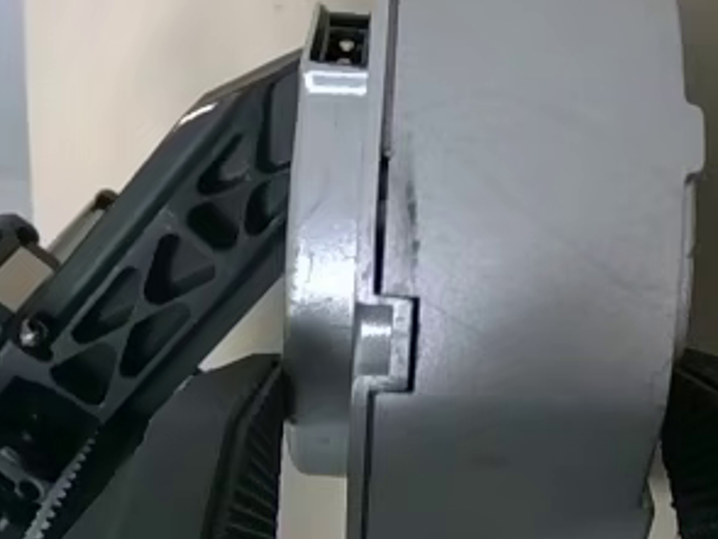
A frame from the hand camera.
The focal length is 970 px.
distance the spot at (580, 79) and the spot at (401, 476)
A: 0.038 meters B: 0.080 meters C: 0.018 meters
A

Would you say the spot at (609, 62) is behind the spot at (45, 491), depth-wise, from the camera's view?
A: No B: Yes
A

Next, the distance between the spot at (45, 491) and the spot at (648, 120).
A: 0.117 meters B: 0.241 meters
A

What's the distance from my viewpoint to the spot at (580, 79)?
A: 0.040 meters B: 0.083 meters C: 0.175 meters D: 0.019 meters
B

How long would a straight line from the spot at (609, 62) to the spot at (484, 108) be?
0.012 meters

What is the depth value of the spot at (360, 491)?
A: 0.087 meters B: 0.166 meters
A

